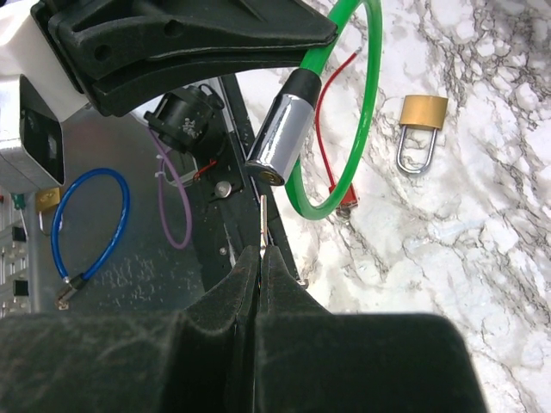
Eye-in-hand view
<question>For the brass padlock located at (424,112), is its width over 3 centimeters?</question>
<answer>Yep.</answer>
